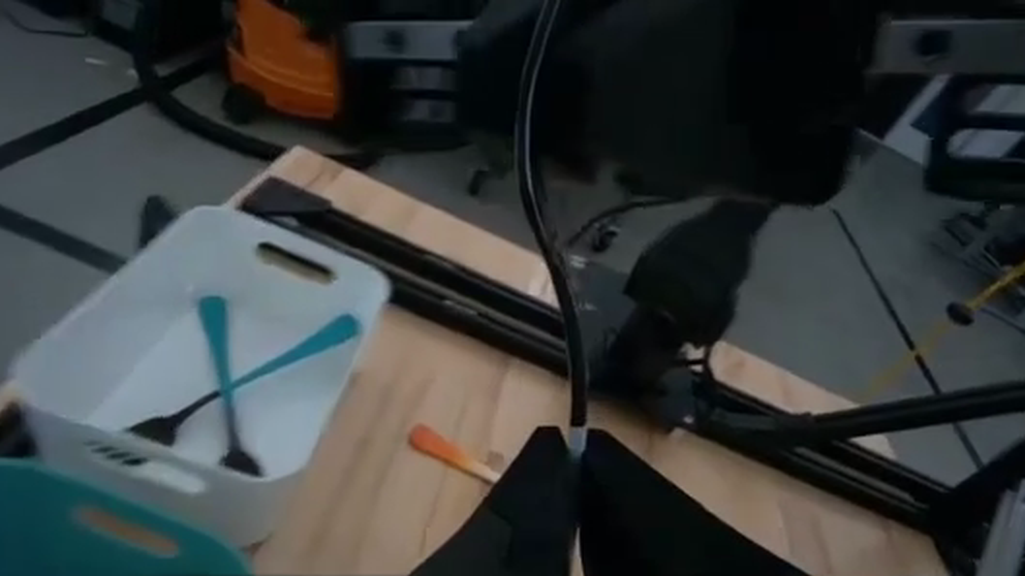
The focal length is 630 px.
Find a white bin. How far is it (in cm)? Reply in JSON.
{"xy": [113, 369], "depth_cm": 37.2}
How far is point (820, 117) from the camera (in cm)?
12.3
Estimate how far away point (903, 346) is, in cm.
305.6
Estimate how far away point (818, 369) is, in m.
2.488
